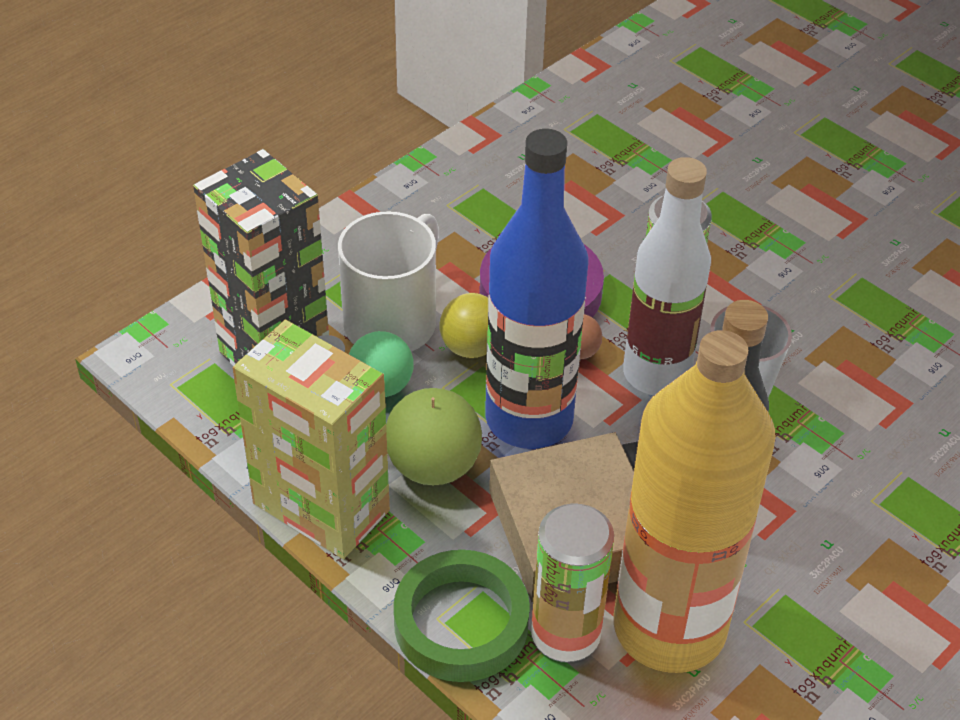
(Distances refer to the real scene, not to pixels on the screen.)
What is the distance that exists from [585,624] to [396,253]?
0.42 meters

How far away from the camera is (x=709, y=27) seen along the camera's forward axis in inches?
67.67

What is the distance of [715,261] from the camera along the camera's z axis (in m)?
1.47

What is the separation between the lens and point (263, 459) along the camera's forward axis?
1.21 metres

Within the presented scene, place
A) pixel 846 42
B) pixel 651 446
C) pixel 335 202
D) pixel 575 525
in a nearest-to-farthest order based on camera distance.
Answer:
pixel 651 446
pixel 575 525
pixel 335 202
pixel 846 42

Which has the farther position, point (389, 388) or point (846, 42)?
point (846, 42)

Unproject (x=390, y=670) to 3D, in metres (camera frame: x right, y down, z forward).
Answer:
(-0.127, 0.440, 2.207)

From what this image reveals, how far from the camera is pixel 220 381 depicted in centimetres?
135.7

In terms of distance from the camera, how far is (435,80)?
9.730ft

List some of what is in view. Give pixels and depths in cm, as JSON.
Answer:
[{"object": "ball", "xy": [386, 358], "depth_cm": 130.8}]

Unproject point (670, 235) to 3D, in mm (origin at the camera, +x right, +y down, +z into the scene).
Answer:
(151, -99, 1235)

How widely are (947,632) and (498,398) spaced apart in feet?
1.30

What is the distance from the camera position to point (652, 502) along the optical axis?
1040 millimetres

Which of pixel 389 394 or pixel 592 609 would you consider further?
pixel 389 394

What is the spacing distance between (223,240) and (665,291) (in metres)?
0.36

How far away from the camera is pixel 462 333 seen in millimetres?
1342

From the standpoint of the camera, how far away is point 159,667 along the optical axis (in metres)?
2.20

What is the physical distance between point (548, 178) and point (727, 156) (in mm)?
498
